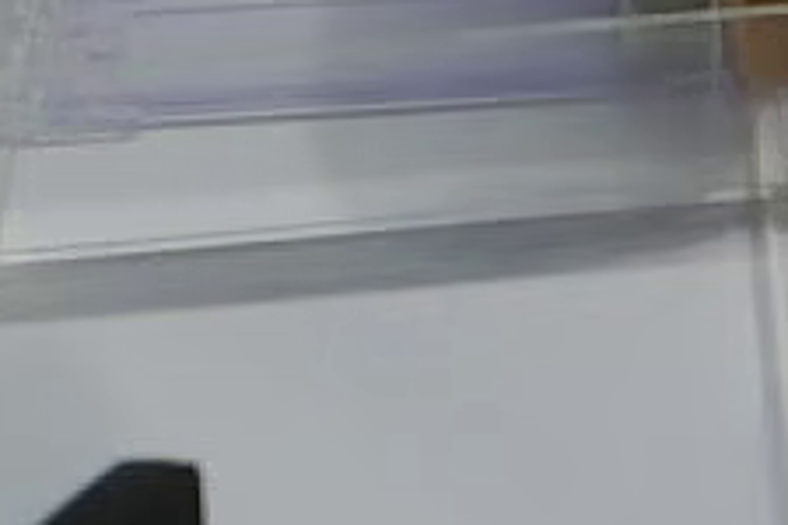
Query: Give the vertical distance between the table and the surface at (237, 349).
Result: approximately 0.0 centimetres
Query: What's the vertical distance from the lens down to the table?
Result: approximately 28.0 centimetres
